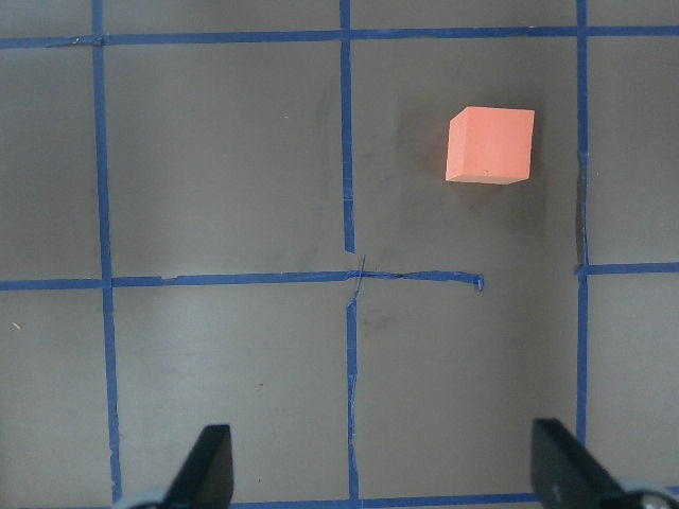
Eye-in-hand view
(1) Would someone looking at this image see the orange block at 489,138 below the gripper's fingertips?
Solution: No.
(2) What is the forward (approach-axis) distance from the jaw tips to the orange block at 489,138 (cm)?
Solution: About 28.6 cm.
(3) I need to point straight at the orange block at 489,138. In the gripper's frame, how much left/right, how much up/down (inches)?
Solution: You'd move 4.5 in to the right and 5.2 in up.
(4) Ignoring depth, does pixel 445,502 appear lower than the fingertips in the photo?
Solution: Yes.
